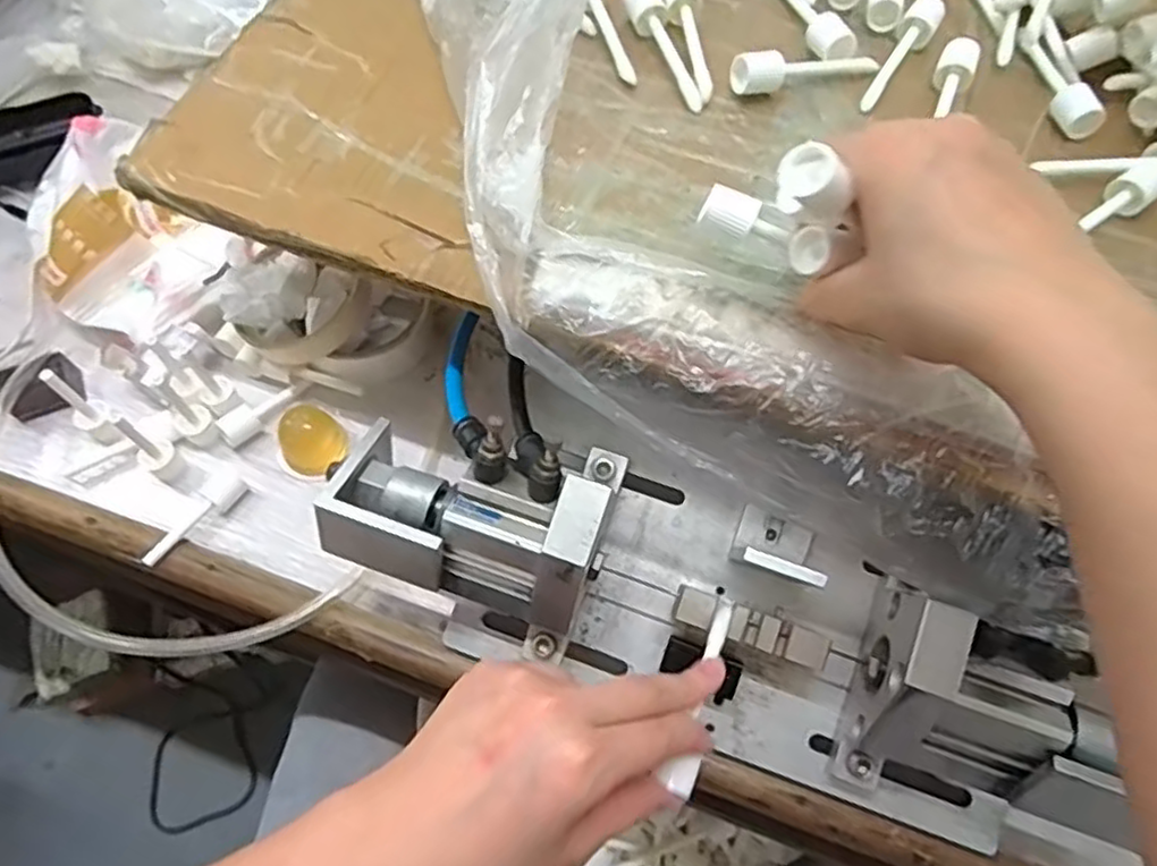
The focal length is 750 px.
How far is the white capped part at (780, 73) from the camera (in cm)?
37.5
